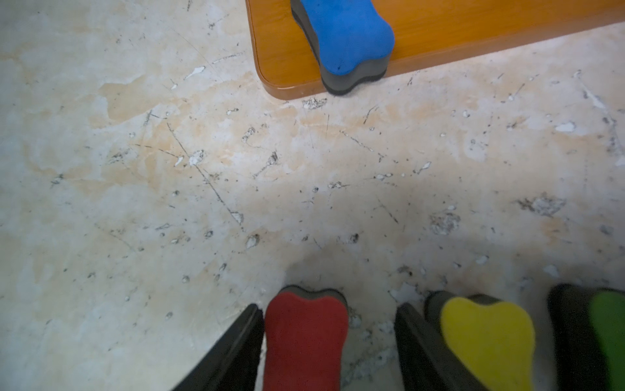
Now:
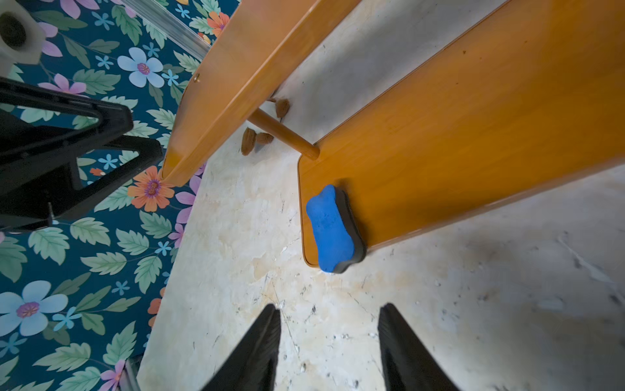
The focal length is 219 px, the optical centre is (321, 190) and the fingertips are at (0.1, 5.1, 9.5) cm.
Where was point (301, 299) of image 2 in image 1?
[245, 146]
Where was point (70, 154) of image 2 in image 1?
out of view
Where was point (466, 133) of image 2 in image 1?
out of view
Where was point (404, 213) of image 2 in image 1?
[442, 26]
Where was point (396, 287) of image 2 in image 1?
[415, 120]
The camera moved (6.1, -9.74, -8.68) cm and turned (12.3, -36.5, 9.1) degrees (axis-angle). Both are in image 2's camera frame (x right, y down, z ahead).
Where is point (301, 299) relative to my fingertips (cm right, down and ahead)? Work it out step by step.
Match in image 1: (245, 146)
Lens distortion: small, but non-square pixels can throw off triangulation
Depth ≈ 22.1 cm
Right of the camera ≈ -2.0 cm
Down from the camera ≈ 10.3 cm
From the fingertips = (right, down, depth) − fingertips = (-2.0, 10.3, 22.1) − (0.1, 5.1, 9.5) = (-2.1, 5.2, 12.6) cm
Is that point where the fingertips would close? no
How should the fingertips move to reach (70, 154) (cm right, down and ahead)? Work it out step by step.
Match in image 1: out of view, so can't triangulate
Depth ≈ 12.7 cm
Right of the camera ≈ -14.7 cm
Down from the camera ≈ -1.9 cm
From the fingertips = (right, down, depth) − fingertips = (-14.7, -1.9, 12.7) − (0.1, 5.1, 9.5) = (-14.8, -7.0, 3.2) cm
Is that point where the fingertips would close? no
